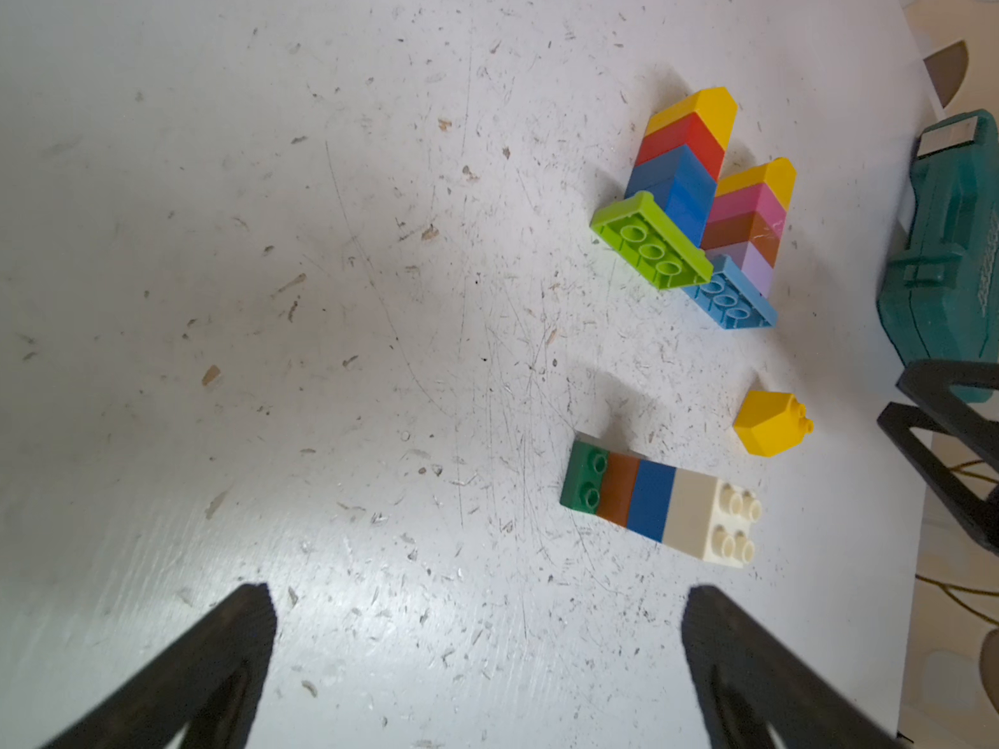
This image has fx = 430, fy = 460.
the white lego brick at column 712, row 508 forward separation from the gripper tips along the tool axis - 6.4 cm
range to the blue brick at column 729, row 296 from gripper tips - 24.0 cm
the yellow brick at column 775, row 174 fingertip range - 29.1 cm
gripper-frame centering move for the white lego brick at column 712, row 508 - Right: 9.3 cm / down: 3.5 cm
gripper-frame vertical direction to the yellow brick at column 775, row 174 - Up
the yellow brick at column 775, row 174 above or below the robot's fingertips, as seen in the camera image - Above
